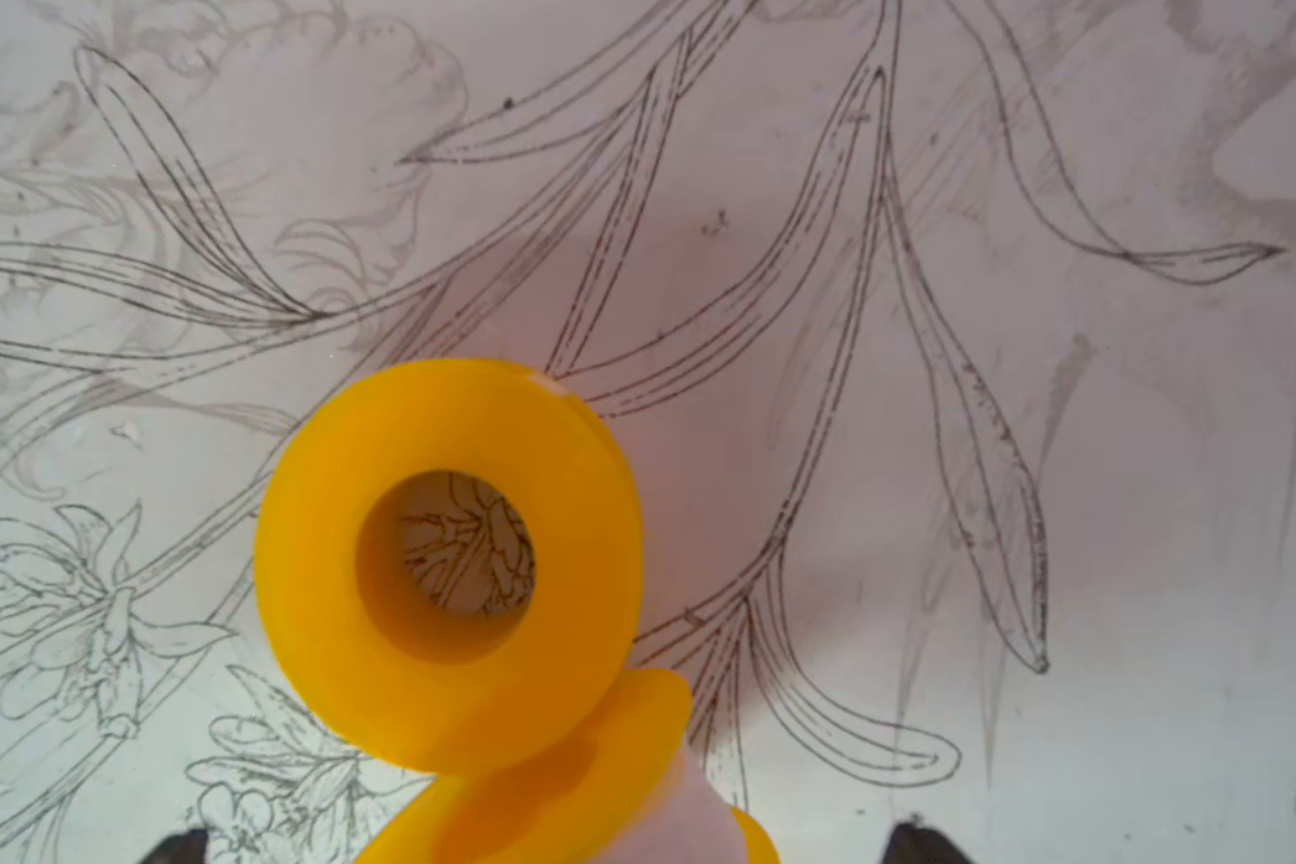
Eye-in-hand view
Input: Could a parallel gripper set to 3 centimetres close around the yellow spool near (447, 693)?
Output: No.
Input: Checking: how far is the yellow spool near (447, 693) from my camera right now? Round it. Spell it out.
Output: Twelve centimetres.
